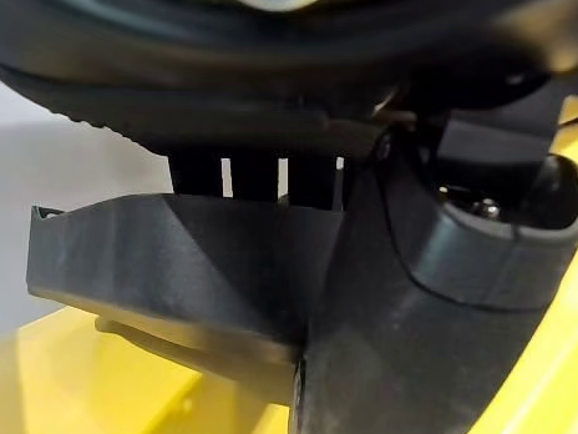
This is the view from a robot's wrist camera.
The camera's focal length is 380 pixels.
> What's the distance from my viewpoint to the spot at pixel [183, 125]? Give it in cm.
7
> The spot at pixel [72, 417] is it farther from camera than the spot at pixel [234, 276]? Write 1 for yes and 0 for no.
1
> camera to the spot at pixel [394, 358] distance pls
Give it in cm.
7
